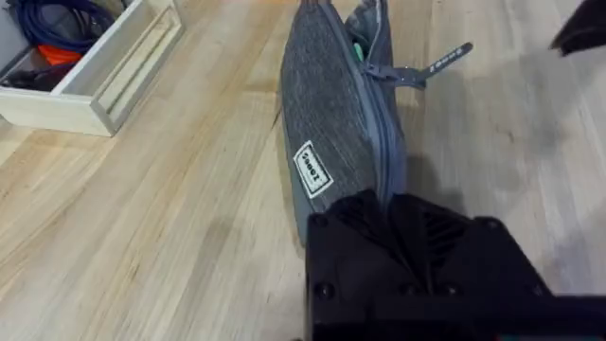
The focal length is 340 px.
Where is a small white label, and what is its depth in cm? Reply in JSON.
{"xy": [316, 179], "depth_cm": 22.9}
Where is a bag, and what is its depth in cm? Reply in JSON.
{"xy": [339, 77], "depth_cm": 23.3}
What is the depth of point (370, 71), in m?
0.217
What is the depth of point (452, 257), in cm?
11.4
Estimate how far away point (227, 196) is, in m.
0.280
